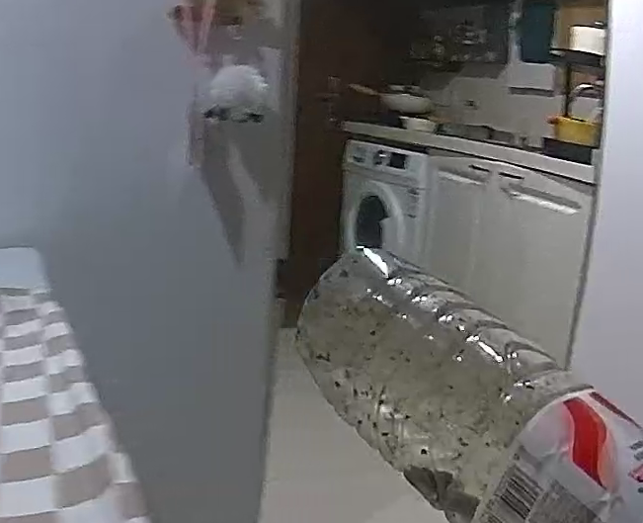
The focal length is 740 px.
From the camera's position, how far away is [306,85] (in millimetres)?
3446

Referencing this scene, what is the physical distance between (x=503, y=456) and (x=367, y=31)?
3.54 m

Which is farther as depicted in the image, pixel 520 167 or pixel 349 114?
pixel 349 114

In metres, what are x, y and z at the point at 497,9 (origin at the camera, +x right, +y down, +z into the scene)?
(0.796, -1.119, 3.051)

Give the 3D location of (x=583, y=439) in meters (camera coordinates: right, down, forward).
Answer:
(0.076, 0.046, 0.198)

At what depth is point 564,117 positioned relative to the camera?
233.4 centimetres

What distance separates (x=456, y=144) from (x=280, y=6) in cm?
155.6

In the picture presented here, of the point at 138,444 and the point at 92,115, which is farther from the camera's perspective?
the point at 138,444

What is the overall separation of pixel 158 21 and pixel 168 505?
0.85 meters

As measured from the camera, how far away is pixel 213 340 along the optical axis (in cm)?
125.4

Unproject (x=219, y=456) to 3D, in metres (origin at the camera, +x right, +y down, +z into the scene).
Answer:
(-0.184, 0.355, 1.309)

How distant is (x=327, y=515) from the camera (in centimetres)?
178.3

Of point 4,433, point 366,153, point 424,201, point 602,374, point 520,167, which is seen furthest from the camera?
point 366,153

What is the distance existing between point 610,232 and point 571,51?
608 mm

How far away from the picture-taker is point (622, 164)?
6.212ft

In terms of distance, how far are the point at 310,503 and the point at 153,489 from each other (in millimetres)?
661

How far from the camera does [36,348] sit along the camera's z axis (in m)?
0.63

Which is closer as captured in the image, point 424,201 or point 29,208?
point 29,208

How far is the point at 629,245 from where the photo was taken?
187.2 cm

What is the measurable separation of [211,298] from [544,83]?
212.5 centimetres

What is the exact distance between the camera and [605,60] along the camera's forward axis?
1937 millimetres

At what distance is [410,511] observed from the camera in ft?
6.08

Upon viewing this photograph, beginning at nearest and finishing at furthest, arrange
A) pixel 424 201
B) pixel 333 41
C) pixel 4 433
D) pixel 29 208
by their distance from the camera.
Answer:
pixel 4 433 < pixel 29 208 < pixel 424 201 < pixel 333 41
